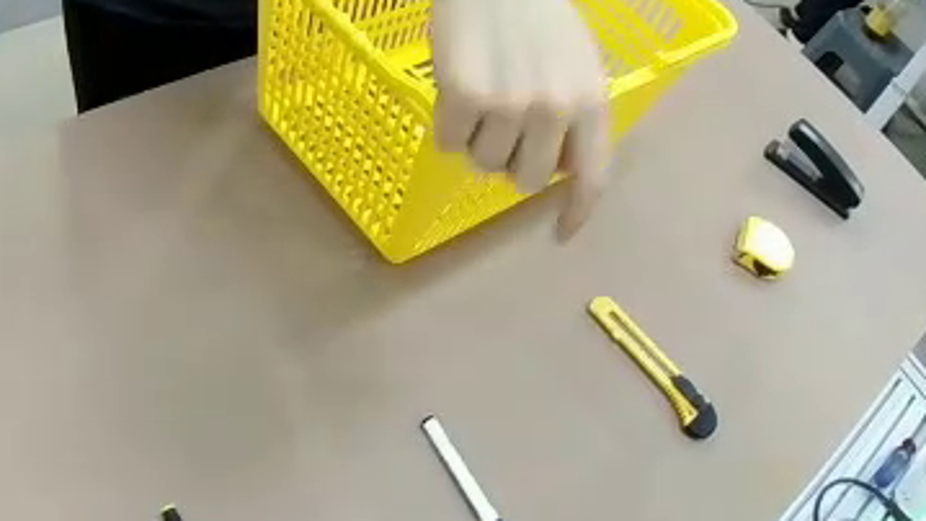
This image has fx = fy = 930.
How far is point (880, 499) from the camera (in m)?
0.913
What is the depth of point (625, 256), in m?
0.801
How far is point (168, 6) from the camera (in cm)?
88.3
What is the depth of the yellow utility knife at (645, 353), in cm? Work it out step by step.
Actual size ≈ 14.4 cm
Edge pixels: (600, 296), (709, 434)
Size in pixels = sqrt((709 - 600)^2 + (434 - 296)^2) = 176 px
Distance from the camera = focal length * actual size / size in pixels = 930 * 14.4 / 176 = 76.1 cm
